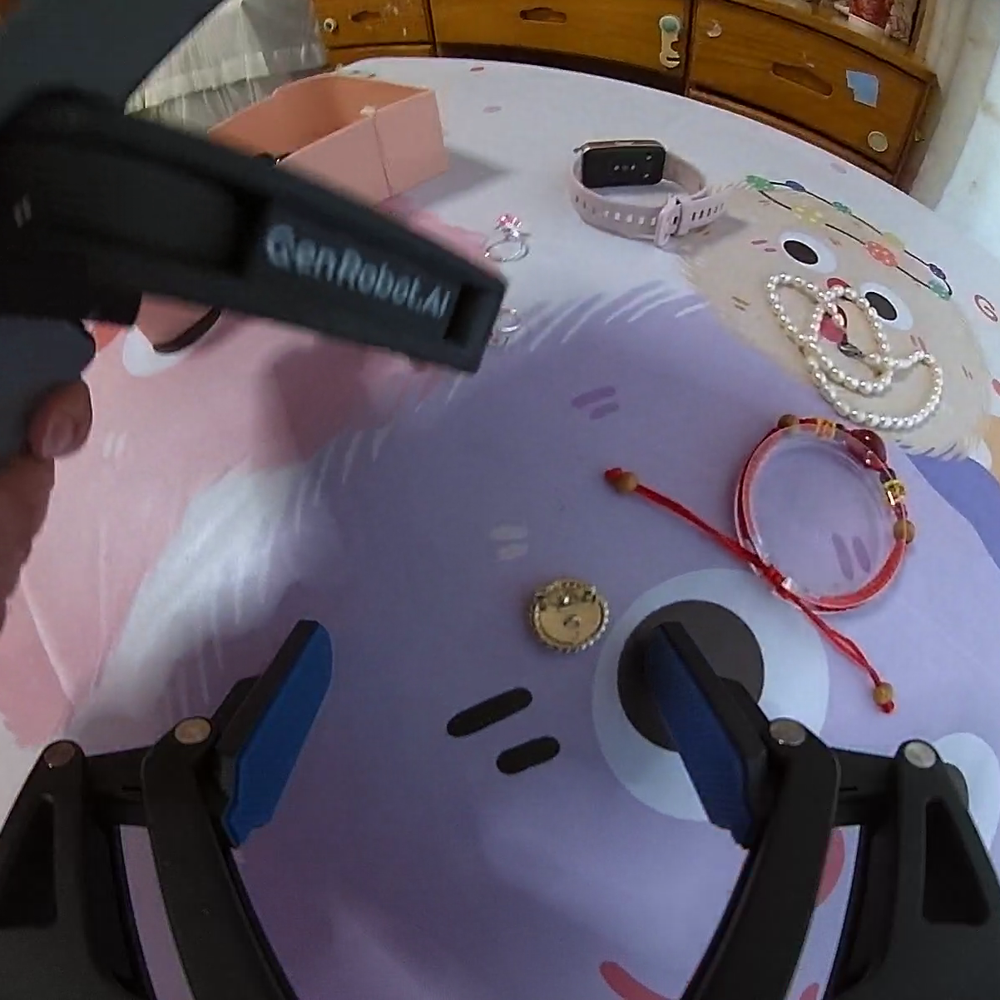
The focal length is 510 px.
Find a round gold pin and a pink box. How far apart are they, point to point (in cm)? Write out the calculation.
Round gold pin: at (567, 615), depth ≈ 12.3 cm
Pink box: at (368, 138), depth ≈ 18.7 cm
Difference in the image plane ≈ 20.5 cm
Depth difference = 18.7 - 12.3 = 6.4 cm
Distance = sqrt(difference in the image plane^2 + depth difference^2) = sqrt(20.5^2 + 6.4^2) = 21.5 cm
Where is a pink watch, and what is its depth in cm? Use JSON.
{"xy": [604, 164], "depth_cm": 19.7}
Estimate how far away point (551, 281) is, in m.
0.181
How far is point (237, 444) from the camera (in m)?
0.162
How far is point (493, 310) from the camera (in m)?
0.087
